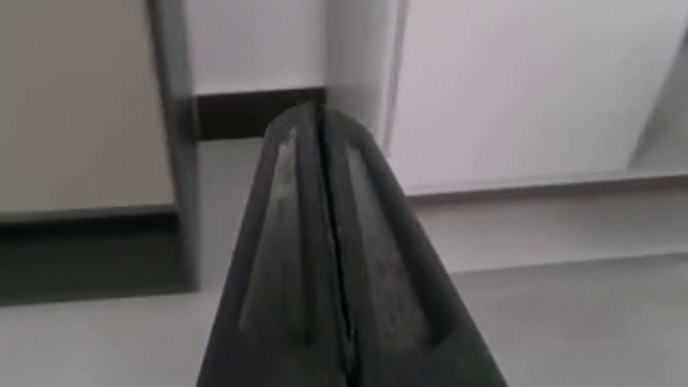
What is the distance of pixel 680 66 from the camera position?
780mm

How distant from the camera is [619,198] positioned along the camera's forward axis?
792 mm

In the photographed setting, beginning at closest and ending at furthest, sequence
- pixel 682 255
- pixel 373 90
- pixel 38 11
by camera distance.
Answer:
1. pixel 38 11
2. pixel 373 90
3. pixel 682 255

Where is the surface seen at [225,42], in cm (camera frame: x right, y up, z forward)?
(-13.4, 16.8, 78.2)

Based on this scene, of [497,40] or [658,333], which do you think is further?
[658,333]

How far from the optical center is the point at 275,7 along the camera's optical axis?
76.4 cm

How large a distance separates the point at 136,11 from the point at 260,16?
0.311 meters

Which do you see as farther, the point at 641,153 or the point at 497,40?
the point at 641,153

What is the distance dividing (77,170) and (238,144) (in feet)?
1.036

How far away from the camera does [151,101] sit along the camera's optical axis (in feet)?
1.713

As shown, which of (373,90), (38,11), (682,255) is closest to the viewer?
(38,11)

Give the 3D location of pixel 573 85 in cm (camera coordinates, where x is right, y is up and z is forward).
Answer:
(18.0, 8.6, 59.1)

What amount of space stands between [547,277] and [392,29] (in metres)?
0.353

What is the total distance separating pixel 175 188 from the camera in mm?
586

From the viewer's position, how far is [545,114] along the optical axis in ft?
1.996

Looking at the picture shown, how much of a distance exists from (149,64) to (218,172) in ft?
1.097

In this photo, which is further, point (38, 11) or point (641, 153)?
point (641, 153)

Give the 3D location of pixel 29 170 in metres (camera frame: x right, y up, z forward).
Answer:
(-0.253, 0.018, 0.549)

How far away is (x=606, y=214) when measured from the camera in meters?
0.781

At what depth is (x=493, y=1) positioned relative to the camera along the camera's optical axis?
521 millimetres

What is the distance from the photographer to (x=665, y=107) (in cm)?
73.6

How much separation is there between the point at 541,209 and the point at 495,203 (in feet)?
0.152
